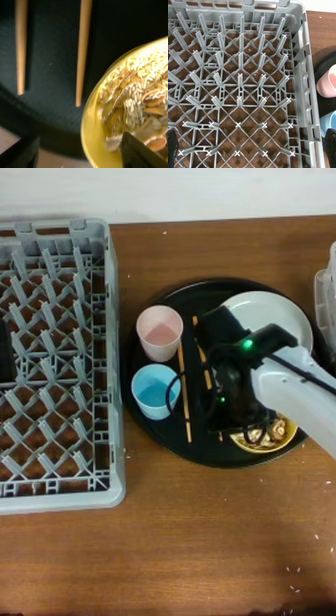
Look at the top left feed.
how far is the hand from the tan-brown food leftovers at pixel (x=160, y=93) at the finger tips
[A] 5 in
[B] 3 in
B
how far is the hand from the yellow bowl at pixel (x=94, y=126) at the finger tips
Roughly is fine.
1 in
